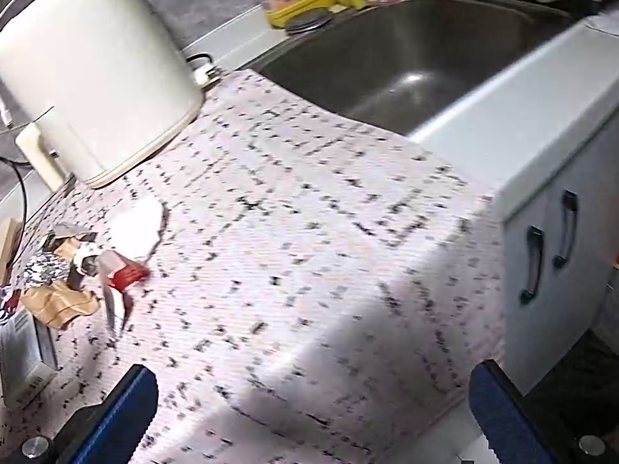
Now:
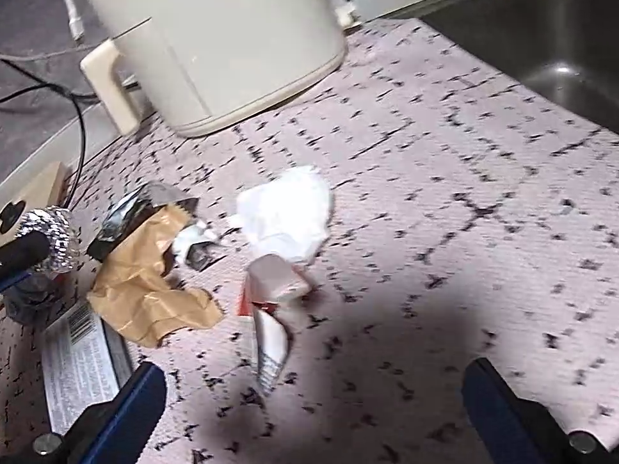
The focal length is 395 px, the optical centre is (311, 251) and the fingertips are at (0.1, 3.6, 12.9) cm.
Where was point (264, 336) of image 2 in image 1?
[113, 303]
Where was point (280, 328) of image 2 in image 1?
[125, 298]
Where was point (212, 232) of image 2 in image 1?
[100, 249]
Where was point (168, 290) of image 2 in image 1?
[67, 290]
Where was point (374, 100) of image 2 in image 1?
[208, 141]
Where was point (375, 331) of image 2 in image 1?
[175, 292]
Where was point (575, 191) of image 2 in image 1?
[315, 176]
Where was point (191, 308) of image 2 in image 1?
[80, 301]
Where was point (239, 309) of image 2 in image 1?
[103, 292]
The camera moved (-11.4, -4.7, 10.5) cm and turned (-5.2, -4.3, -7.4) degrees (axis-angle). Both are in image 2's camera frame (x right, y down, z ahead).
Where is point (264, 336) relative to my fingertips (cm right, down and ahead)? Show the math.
Match in image 1: (113, 303)
Lens distortion: too large to triangulate
Estimated depth ~ 19.0 cm
Right of the camera = (x - centre x) * depth / focal length = (264 - 311) * 19.0 / 395 = -2.3 cm
Down from the camera = (y - centre y) * depth / focal length = (336 - 251) * 19.0 / 395 = 4.1 cm
From the fingertips = (right, down, depth) - fingertips = (-2.3, 4.1, 19.0) - (0.1, 3.6, 12.9) = (-2.4, 0.5, 6.1) cm
Between the fingers? no
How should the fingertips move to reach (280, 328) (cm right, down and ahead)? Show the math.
Match in image 1: (125, 298)
Lens distortion: too large to triangulate
Estimated depth ~ 19.2 cm
Right of the camera = (x - centre x) * depth / focal length = (280 - 311) * 19.2 / 395 = -1.5 cm
Down from the camera = (y - centre y) * depth / focal length = (328 - 251) * 19.2 / 395 = 3.7 cm
From the fingertips = (right, down, depth) - fingertips = (-1.5, 3.7, 19.2) - (0.1, 3.6, 12.9) = (-1.6, 0.1, 6.3) cm
Between the fingers? no
